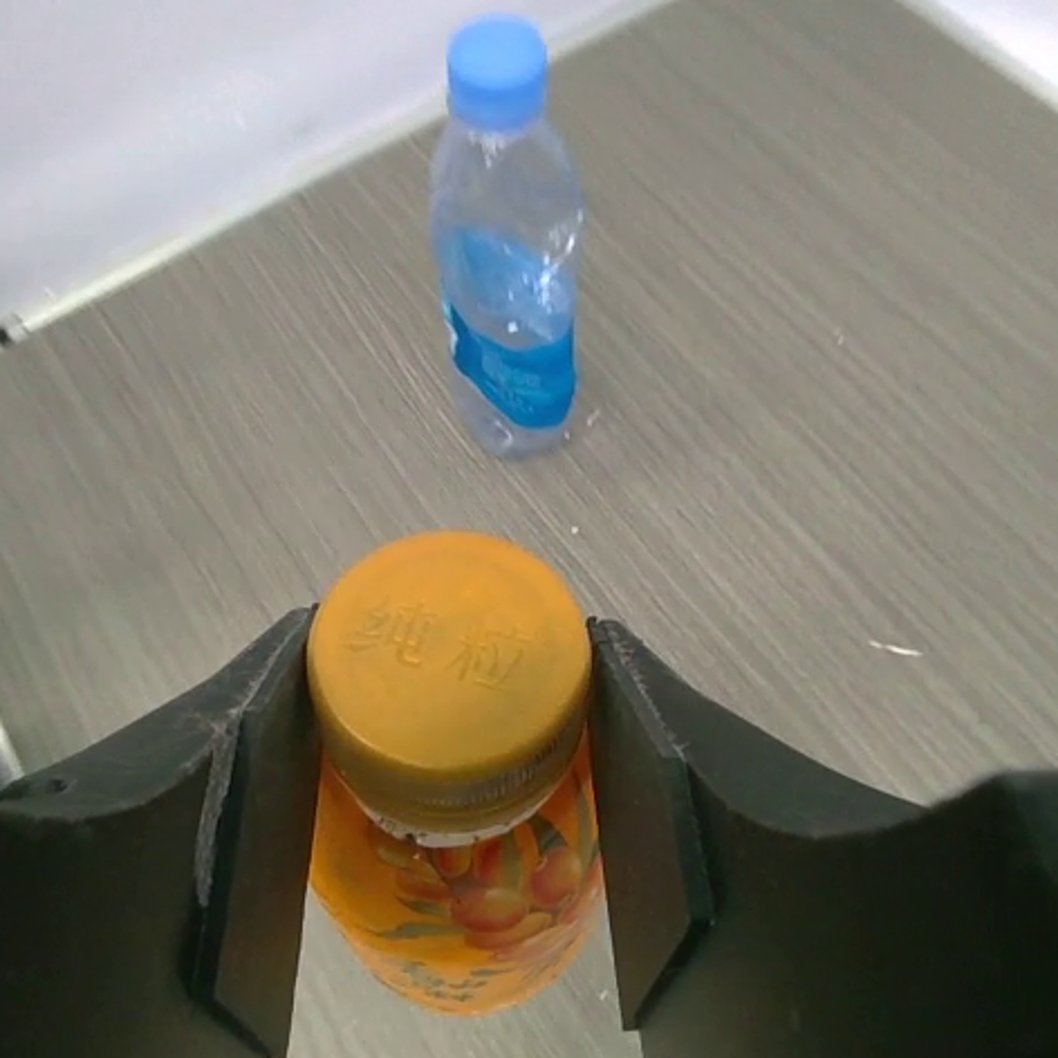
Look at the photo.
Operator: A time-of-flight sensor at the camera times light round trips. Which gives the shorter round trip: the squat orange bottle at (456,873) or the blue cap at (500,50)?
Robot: the squat orange bottle
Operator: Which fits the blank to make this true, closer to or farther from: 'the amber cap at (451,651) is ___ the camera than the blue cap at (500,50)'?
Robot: closer to
